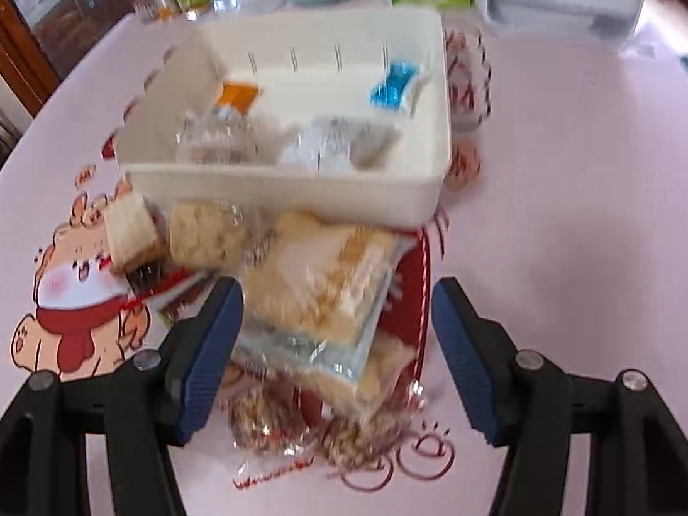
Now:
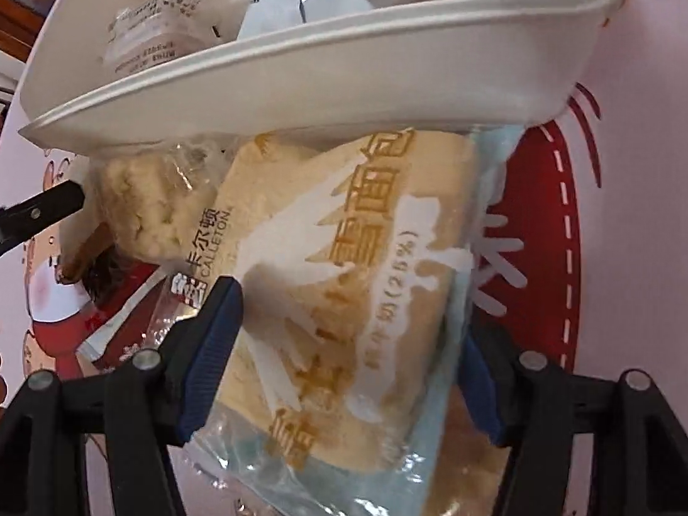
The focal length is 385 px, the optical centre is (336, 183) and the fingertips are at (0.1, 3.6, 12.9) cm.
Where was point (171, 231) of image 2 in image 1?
[220, 253]
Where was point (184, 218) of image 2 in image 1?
[231, 246]
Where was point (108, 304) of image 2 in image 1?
[147, 295]
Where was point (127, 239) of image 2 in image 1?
[183, 252]
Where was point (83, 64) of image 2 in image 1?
[153, 138]
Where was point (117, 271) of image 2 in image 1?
[163, 272]
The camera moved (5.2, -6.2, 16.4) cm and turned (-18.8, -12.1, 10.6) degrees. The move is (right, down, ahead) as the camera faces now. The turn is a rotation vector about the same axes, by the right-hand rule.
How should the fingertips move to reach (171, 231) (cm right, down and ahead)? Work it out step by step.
Match in image 1: (220, 253)
Lens distortion: small
Without the rotation = (220, 253) rotated by (18.8, 12.1, -10.6) degrees = (308, 137)
Disparity in x = 308 - 171 = 137 px
Pixels from centre = 308 - 336 = -28 px
Depth = (focal length × move right - pixels from centre × move ahead) / disparity = (385 × 5.2 - (-28) × 16.4) / 137 = (2002 - (-459.2)) / 137 = 2461.2 / 137 = 18.0 cm
Right of the camera ≈ -8.3 cm
Down from the camera ≈ 2.4 cm
Offset = (right, down, depth) - fingertips = (-8.3, 2.4, 18.0) - (0.1, 3.6, 12.9) = (-8.4, -1.2, 5.1) cm
Is that point where the fingertips would close? no
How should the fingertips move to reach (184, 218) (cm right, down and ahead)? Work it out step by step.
Match in image 1: (231, 246)
Lens distortion: small
Without the rotation = (231, 246) rotated by (18.8, 12.1, -10.6) degrees = (317, 129)
Disparity in x = 317 - 184 = 133 px
Pixels from centre = 317 - 336 = -19 px
Depth = (focal length × move right - pixels from centre × move ahead) / disparity = (385 × 5.2 - (-19) × 16.4) / 133 = (2002 - (-311.6)) / 133 = 2313.6 / 133 = 17.4 cm
Right of the camera ≈ -7.3 cm
Down from the camera ≈ 1.7 cm
Offset = (right, down, depth) - fingertips = (-7.3, 1.7, 17.4) - (0.1, 3.6, 12.9) = (-7.4, -1.9, 4.5) cm
Is that point where the fingertips would close? no
